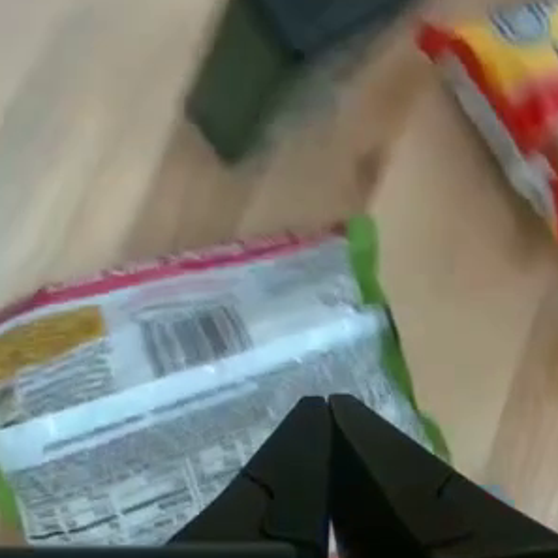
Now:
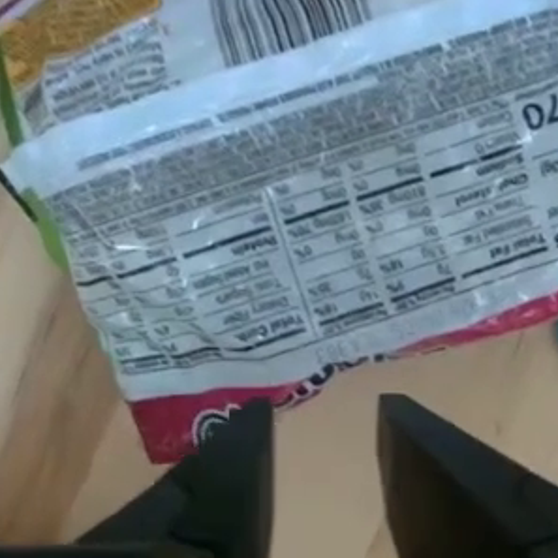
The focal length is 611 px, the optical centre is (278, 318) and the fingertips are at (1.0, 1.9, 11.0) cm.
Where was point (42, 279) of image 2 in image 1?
out of view
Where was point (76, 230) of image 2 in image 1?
[37, 496]
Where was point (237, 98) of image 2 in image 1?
[162, 399]
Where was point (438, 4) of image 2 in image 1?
[295, 335]
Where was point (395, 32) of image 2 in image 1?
[267, 355]
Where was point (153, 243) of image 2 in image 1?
[99, 505]
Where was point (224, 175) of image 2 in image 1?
[154, 452]
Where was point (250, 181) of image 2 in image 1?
[173, 455]
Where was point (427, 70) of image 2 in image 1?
[289, 377]
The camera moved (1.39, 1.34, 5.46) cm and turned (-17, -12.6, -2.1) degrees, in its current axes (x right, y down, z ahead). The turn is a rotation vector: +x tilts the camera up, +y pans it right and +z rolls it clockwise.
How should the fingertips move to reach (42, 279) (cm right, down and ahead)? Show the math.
Match in image 1: out of view, so can't triangulate
Estimated depth ~ 16.4 cm
Right of the camera = (x - centre x) * depth / focal length = (42 - 278) * 16.4 / 611 = -6.3 cm
Down from the camera = (y - centre y) * depth / focal length = (279 - 318) * 16.4 / 611 = -1.0 cm
From the fingertips = (right, down, depth) - fingertips = (-6.3, -1.0, 16.4) - (1.0, 1.9, 11.0) = (-7.3, -2.9, 5.4) cm
Would closing now pinch that exact spot? no
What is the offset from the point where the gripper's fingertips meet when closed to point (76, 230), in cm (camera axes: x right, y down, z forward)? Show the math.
Match in image 1: (37, 496)
Lens distortion: small
Corrected for the turn = (37, 496) rotated by (17, 12.6, 2.1) degrees = (186, 299)
Parallax in x = 186 - 76 = 110 px
Pixels from centre = 186 - 278 = -92 px
Depth = (focal length * move right - pixels from centre * move ahead) / parallax = (611 * 1.39 - (-92) * 5.46) / 110 = (849.29 - (-502.32)) / 110 = 1351.61 / 110 = 12.3 cm
Right of the camera = (x - centre x) * depth / focal length = (76 - 278) * 12.3 / 611 = -4.1 cm
Down from the camera = (y - centre y) * depth / focal length = (230 - 318) * 12.3 / 611 = -1.8 cm
From the fingertips = (right, down, depth) - fingertips = (-4.1, -1.8, 12.3) - (1.0, 1.9, 11.0) = (-5.1, -3.7, 1.3) cm
Would closing now pinch that exact spot? no
